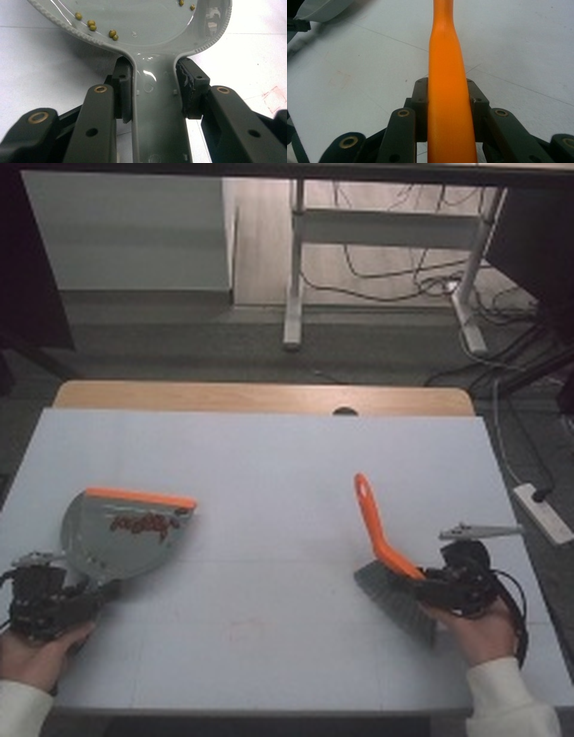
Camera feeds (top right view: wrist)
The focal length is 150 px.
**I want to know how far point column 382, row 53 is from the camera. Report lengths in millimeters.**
It's roughly 227mm from the lens.

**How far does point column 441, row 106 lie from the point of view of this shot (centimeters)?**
I'd estimate 7.7cm.

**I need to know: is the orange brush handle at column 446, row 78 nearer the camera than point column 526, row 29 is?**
yes

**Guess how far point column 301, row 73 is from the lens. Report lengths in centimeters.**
The depth is 29.9cm.

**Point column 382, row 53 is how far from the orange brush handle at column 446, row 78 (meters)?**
About 0.168m.

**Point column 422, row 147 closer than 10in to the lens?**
yes

